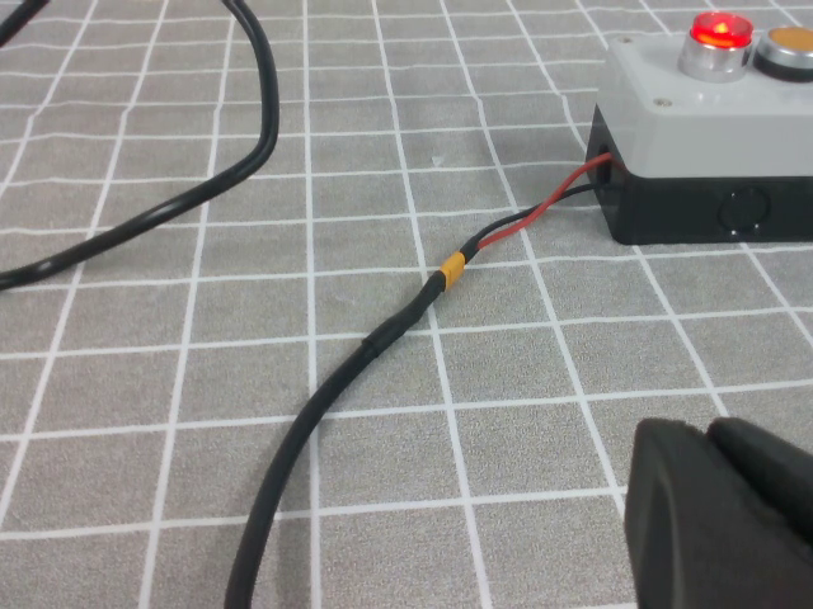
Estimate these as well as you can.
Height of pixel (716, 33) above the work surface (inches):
3.3
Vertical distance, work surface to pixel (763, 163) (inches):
1.6
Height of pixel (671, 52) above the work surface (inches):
2.6
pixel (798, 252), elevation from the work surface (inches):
0.0
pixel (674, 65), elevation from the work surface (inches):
2.6
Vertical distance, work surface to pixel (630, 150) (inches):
1.7
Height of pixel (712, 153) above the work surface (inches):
1.8
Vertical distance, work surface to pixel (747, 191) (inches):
1.1
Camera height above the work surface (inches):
8.3
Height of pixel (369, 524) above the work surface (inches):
0.0
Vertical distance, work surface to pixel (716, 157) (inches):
1.8
